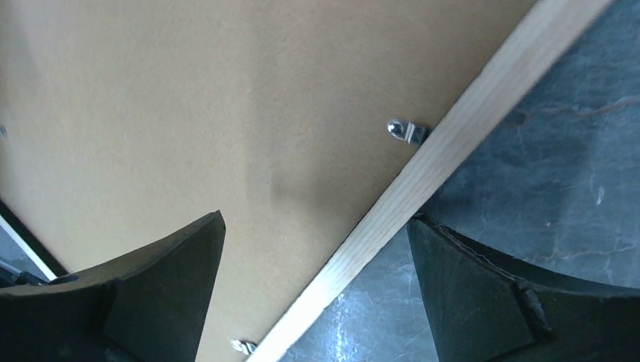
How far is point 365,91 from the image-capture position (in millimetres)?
142

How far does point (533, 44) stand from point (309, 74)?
0.288 feet

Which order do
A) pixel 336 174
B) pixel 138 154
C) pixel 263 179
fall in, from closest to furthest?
pixel 336 174, pixel 263 179, pixel 138 154

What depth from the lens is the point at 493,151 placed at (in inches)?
5.10

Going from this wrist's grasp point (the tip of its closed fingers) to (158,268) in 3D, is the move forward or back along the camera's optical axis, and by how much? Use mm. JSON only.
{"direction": "back", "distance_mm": 61}

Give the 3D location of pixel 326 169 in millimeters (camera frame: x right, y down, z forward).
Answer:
(4, -6, 162)

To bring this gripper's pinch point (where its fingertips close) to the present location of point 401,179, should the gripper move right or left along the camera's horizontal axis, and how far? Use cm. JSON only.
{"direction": "right", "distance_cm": 3.8}

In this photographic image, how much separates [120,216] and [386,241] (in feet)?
0.708

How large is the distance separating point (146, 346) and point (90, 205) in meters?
0.243

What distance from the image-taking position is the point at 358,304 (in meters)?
0.183

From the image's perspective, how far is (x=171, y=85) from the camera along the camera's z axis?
191mm

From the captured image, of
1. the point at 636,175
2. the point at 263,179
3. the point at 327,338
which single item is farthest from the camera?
the point at 327,338

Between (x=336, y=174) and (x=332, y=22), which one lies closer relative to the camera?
(x=332, y=22)

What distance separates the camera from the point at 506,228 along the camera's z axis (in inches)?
5.35

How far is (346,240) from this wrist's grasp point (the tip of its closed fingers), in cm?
2.8

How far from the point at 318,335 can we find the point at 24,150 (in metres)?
0.309

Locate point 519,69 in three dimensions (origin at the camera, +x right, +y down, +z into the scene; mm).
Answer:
(71, -40, 114)

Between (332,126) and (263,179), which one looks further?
(263,179)

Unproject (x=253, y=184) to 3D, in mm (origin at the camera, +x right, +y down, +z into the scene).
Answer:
(-37, 1, 186)

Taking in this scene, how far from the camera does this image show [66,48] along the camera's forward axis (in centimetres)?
22.3

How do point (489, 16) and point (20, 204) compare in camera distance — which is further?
point (20, 204)

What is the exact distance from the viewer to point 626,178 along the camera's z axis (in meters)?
0.113

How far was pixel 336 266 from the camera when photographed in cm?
17.4

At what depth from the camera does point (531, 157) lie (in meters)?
0.124

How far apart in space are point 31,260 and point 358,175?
0.430m

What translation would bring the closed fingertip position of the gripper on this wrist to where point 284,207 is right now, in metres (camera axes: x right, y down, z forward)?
(-0.017, -0.003, 0.032)

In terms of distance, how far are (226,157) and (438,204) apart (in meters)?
0.118
